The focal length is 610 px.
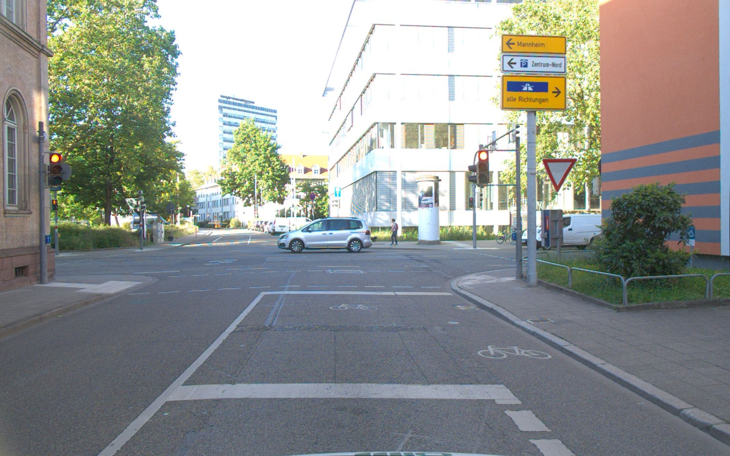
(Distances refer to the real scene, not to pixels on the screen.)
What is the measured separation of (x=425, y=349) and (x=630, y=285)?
16.3 ft

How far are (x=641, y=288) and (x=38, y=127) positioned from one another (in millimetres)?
14964

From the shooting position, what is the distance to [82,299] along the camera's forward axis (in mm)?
12947

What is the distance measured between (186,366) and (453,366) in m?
2.95

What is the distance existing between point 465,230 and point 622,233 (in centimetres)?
3196

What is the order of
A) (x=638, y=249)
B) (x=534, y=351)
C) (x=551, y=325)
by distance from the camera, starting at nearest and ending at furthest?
(x=534, y=351) → (x=551, y=325) → (x=638, y=249)

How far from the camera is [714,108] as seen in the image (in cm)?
1470

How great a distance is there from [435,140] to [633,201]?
4517 cm

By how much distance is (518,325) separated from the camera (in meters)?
9.73

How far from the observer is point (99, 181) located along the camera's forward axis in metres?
43.9

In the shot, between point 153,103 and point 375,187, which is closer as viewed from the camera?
point 153,103

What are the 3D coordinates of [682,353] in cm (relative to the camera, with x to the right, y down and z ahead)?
(351, 139, 693)

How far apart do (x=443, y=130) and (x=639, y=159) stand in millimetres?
38594

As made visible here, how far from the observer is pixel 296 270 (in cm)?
1912

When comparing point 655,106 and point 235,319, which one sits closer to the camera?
point 235,319

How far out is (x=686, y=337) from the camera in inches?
307

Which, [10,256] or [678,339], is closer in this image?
[678,339]

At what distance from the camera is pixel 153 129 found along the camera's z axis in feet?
115

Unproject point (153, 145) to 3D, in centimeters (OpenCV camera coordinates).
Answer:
(-1429, -491, 4021)

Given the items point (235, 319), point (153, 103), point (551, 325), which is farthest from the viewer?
point (153, 103)

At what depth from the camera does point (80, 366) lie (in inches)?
278

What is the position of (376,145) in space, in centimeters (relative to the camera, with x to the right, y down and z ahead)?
(49, -610, 4969)

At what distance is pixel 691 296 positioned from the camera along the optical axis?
10.3 m
